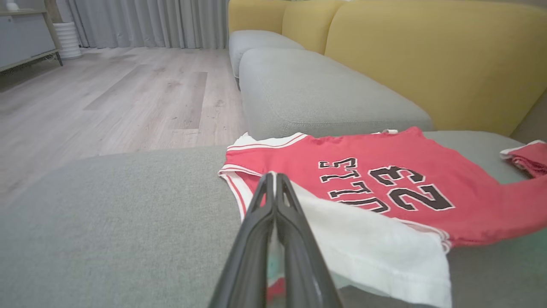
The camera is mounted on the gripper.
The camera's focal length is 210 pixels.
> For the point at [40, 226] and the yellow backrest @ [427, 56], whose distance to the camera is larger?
the yellow backrest @ [427, 56]
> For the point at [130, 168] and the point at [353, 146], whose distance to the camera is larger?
the point at [353, 146]
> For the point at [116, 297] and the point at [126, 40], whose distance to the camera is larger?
the point at [126, 40]
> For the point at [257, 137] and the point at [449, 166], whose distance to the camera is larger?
the point at [257, 137]
